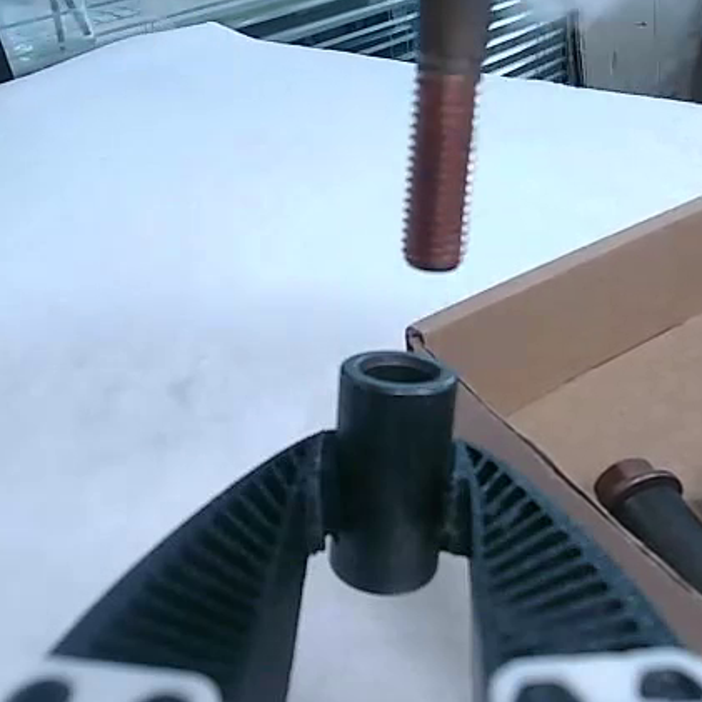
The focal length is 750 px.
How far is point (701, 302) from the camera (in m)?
0.256
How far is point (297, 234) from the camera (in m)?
0.303
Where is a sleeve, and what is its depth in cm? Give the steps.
Location: (397, 467)
Edges: (384, 594), (401, 352)
Size in pixels = sqrt((401 - 384)^2 + (594 - 352)^2) = 243 px
Physical size: about 4.0 cm
Depth = focal length * physical size / size in pixels = 750 * 4.0 / 243 = 12.3 cm
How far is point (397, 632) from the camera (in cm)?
16.1
